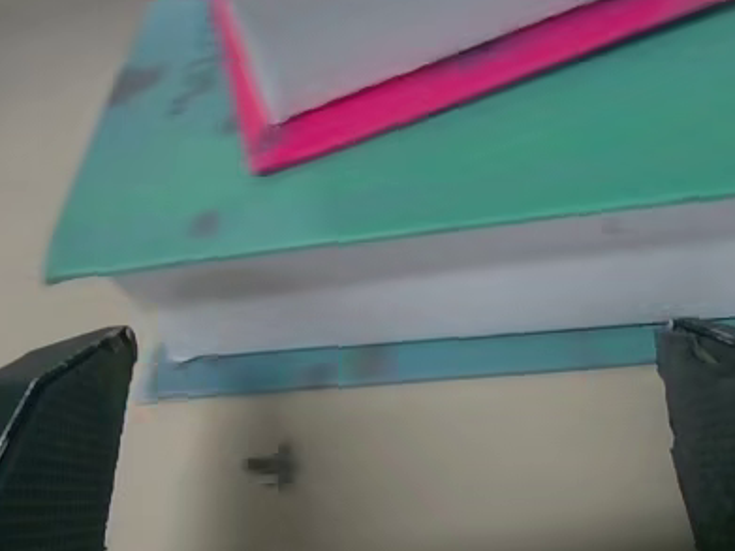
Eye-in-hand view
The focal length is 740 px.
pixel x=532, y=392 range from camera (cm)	11
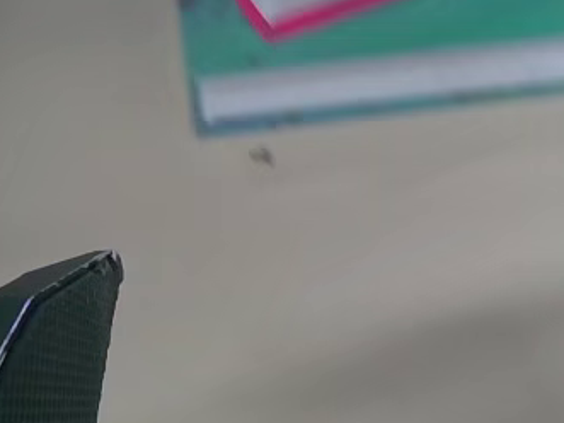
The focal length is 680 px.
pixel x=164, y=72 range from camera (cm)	29
